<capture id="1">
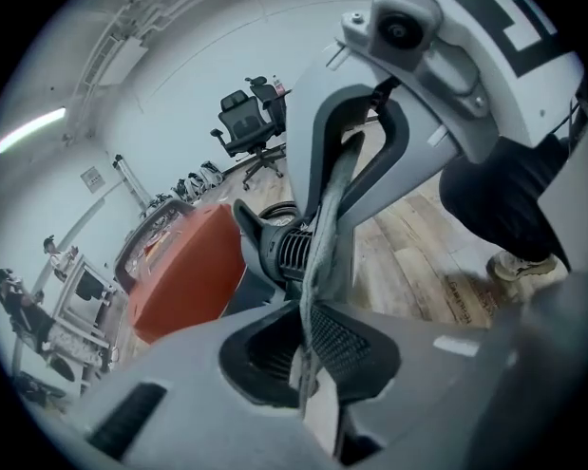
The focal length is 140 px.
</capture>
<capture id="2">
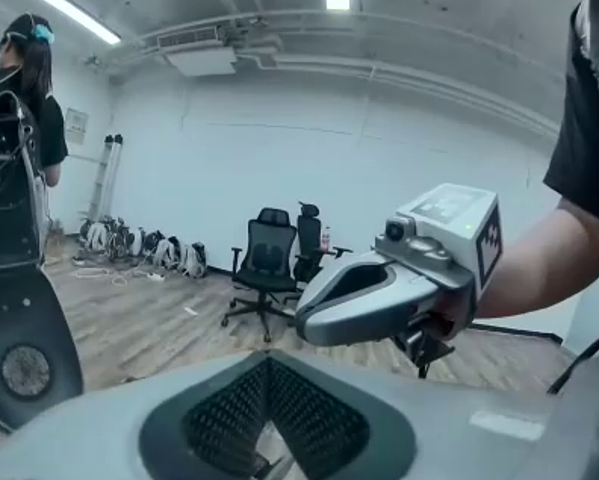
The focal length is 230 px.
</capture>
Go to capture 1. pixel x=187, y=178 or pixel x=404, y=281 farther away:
pixel x=187, y=178
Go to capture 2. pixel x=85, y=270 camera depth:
198.2 cm
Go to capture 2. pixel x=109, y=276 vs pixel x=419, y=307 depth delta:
190.9 cm
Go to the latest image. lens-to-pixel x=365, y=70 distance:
226.3 cm
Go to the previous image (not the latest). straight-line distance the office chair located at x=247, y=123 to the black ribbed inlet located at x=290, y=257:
195.3 cm
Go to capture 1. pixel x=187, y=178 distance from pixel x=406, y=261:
350.0 cm
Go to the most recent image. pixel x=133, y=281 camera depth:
216.2 cm
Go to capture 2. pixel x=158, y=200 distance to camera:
311.7 cm
